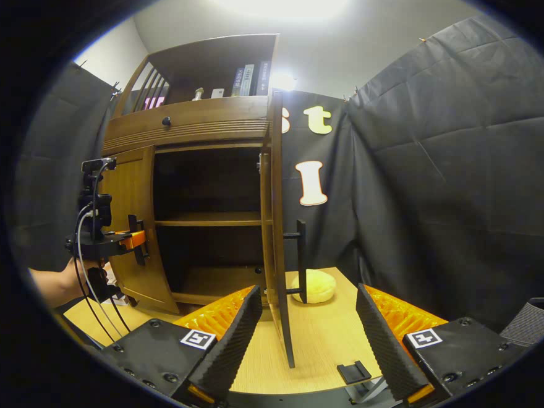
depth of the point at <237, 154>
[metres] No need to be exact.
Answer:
That's 0.60 m.
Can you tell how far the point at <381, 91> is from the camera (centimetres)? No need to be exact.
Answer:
Depth: 83 cm.
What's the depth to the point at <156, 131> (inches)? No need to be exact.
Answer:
I'd say 19 in.
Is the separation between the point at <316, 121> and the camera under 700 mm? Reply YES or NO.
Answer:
NO
